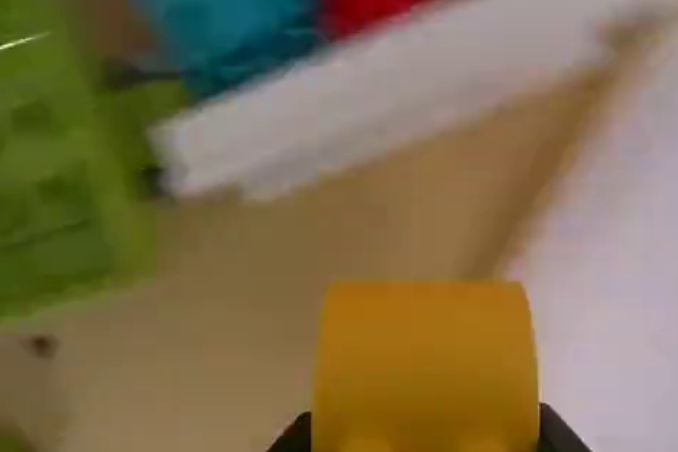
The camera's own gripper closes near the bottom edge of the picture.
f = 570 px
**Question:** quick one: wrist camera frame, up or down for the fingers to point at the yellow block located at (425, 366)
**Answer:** up

